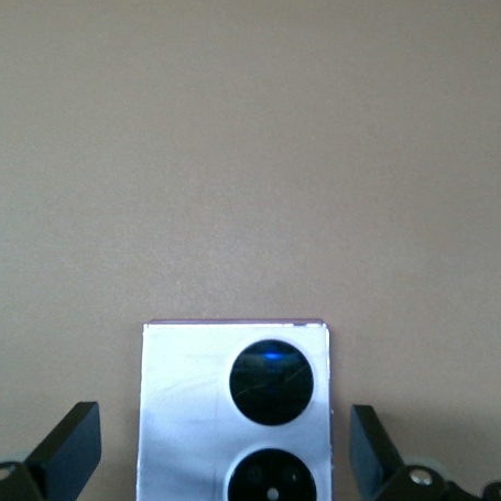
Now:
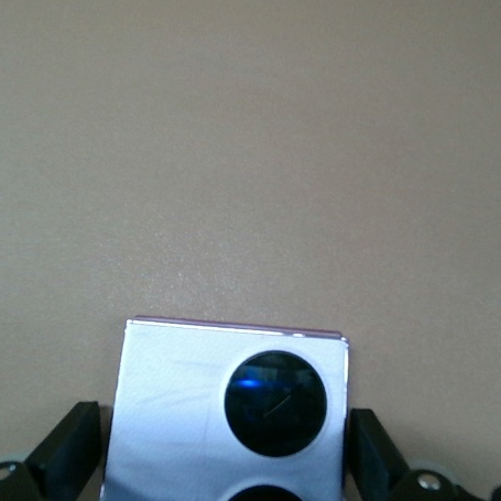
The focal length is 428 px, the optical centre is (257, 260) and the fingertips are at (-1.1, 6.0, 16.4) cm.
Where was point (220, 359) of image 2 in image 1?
[223, 350]
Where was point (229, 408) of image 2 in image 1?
[233, 389]
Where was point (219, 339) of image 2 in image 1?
[221, 334]
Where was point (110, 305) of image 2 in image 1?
[123, 315]
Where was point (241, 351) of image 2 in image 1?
[240, 343]
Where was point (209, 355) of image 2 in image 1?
[214, 347]
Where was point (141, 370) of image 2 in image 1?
[159, 365]
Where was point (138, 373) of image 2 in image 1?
[157, 368]
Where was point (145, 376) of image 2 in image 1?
[163, 369]
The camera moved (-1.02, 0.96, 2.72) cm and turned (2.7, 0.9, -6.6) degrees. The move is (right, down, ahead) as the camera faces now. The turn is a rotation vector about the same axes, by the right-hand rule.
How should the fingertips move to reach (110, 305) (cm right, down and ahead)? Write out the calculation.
In image 1: (123, 315)
Lens distortion: small
Without the rotation = (123, 315) rotated by (-2.7, -0.9, 6.6) degrees = (108, 320)
Disparity in y = 320 - 305 = 15 px
Pixels from centre = 320 - 260 = 60 px
Depth = (focal length * move down - pixels from centre * move ahead) / disparity = (428 * 0.96 - 60 * 2.72) / 15 = (410.88 - 163.2) / 15 = 247.68 / 15 = 16.5 cm
Right of the camera = (x - centre x) * depth / focal length = (110 - 257) * 16.5 / 428 = -5.7 cm
Down from the camera = (y - centre y) * depth / focal length = (305 - 260) * 16.5 / 428 = 1.7 cm
Offset = (right, down, depth) - fingertips = (-5.7, 1.7, 16.5) - (-1.1, 6.0, 16.4) = (-4.6, -4.3, 0.1) cm
Is that point where the fingertips would close? no
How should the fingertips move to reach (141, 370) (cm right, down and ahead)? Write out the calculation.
In image 1: (159, 365)
Lens distortion: small
Without the rotation = (159, 365) rotated by (-2.7, -0.9, 6.6) degrees = (138, 374)
Disparity in y = 374 - 370 = 4 px, too small to triangulate
Depth ≈ 14.5 cm
Right of the camera = (x - centre x) * depth / focal length = (141 - 257) * 14.5 / 428 = -3.9 cm
Down from the camera = (y - centre y) * depth / focal length = (370 - 260) * 14.5 / 428 = 3.7 cm
Offset = (right, down, depth) - fingertips = (-3.9, 3.7, 14.5) - (-1.1, 6.0, 16.4) = (-2.8, -2.3, -1.9) cm
Is that point where the fingertips would close? no
